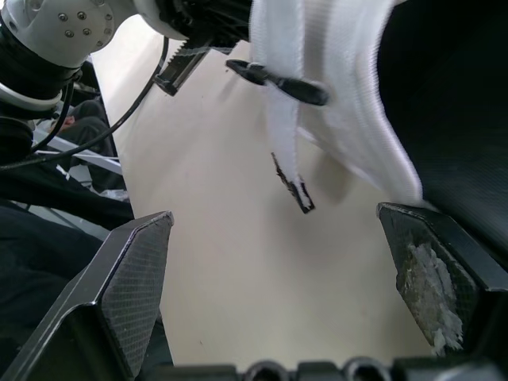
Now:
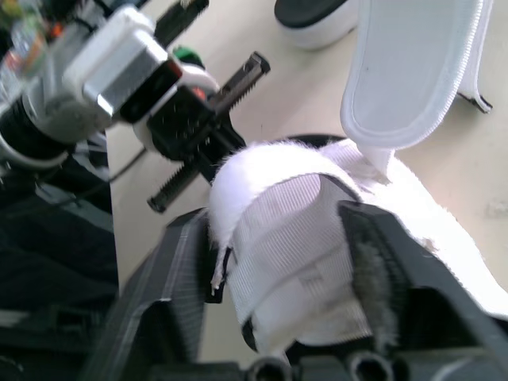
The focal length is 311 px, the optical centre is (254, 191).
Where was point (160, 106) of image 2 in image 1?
out of view
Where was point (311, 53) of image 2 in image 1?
out of view
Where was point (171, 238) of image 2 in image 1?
on the gripper
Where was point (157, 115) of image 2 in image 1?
out of view
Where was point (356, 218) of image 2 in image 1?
on the gripper
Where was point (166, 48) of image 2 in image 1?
out of view
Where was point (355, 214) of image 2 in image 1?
on the gripper
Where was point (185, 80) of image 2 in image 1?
out of view
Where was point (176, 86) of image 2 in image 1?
out of view
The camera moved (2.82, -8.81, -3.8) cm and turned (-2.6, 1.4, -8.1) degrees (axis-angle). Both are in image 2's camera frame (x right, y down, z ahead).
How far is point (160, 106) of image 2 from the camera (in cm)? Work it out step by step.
Match in image 1: out of view, so can't triangulate
Depth by eye ≈ 17.0 cm
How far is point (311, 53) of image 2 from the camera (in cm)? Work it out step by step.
Match in image 1: out of view, so can't triangulate
Depth by eye ≈ 26.2 cm
